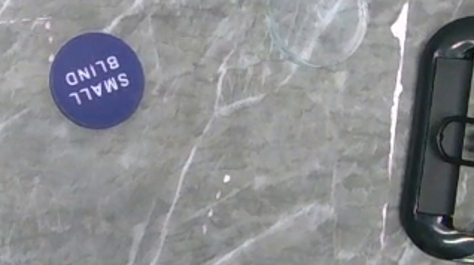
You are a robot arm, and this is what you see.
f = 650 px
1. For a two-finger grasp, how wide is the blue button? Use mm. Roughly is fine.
roughly 48 mm
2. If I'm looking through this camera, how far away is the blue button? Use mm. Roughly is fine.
roughly 324 mm
